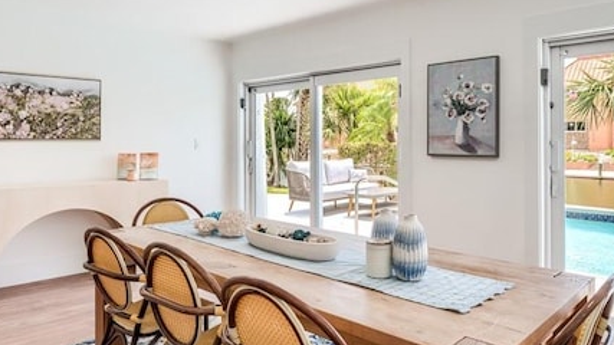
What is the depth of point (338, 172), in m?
4.52
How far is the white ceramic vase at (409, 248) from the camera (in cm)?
166.2
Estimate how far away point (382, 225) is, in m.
1.82
